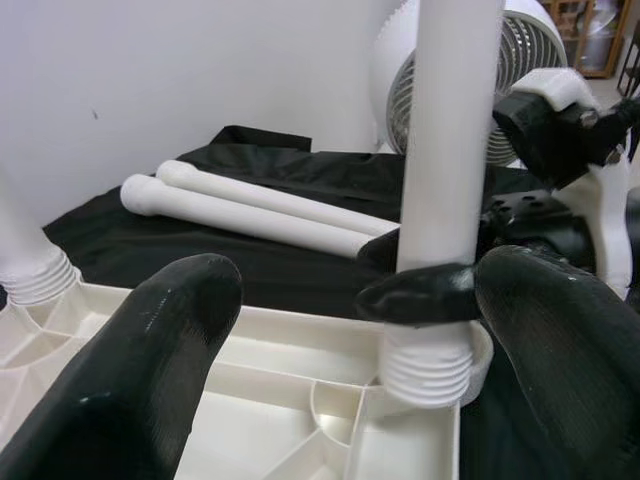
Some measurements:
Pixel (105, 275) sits 35.1 centimeters from the camera.
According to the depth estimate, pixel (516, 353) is 8.5 centimeters from the camera.
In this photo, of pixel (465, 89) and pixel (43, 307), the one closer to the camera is pixel (465, 89).
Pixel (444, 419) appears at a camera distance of 22.9 centimeters.
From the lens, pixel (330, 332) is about 26.1 centimeters away.
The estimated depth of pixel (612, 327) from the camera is 6.3 centimeters.
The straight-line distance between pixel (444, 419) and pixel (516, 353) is 16.7 centimeters.
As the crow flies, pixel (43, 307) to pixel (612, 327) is 31.4 centimeters.
